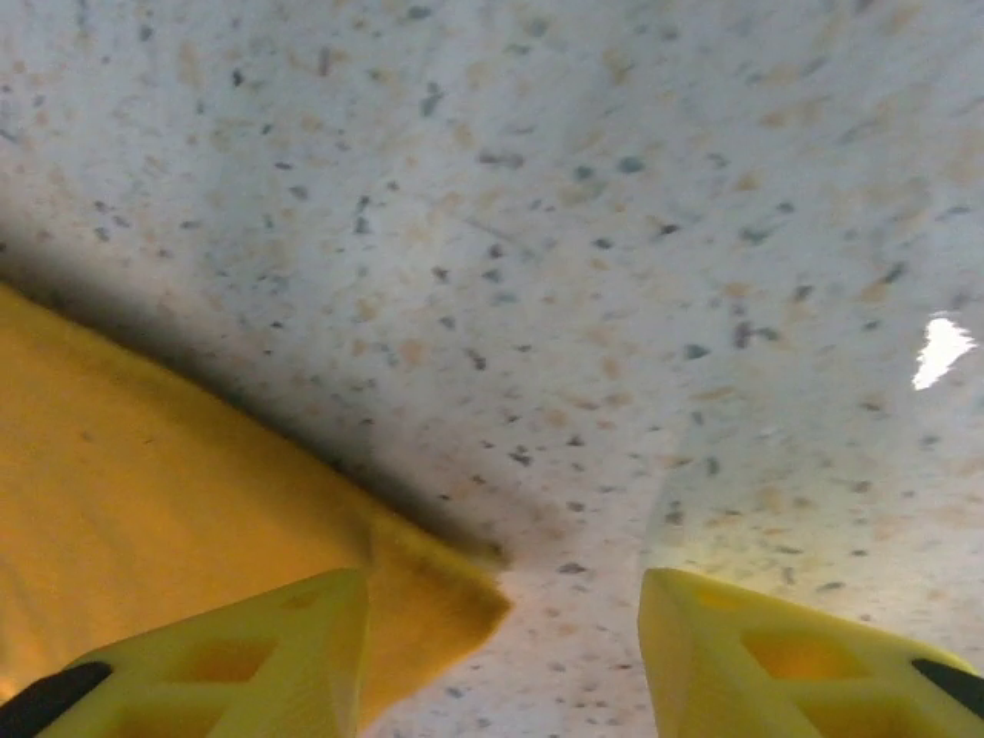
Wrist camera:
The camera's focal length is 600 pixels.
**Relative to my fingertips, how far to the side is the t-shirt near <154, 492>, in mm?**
Left by 69 mm.

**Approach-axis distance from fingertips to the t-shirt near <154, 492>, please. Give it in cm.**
2.8 cm.

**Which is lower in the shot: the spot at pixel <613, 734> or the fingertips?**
The spot at pixel <613, 734>.

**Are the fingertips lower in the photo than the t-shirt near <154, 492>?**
Yes.

